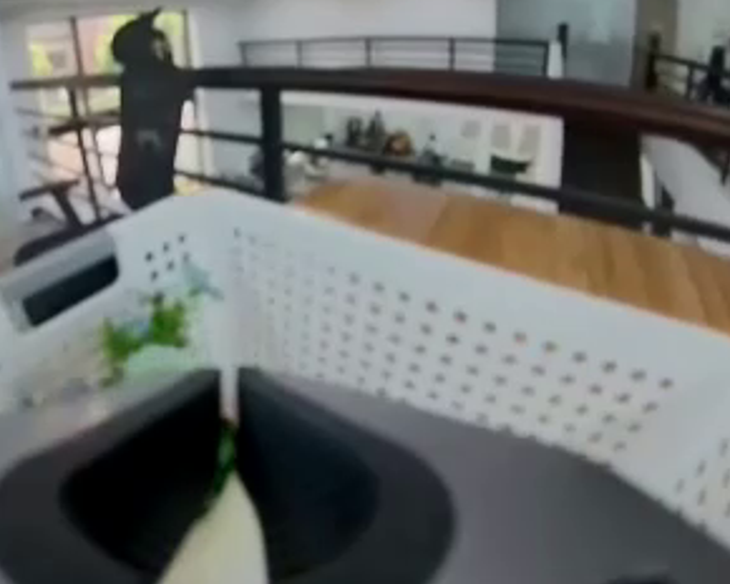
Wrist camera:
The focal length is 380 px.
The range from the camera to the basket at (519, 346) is 210 millimetres.
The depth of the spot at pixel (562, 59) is 4442 millimetres.
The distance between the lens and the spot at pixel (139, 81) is 824 millimetres.
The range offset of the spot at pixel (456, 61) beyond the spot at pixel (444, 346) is 5546 millimetres.
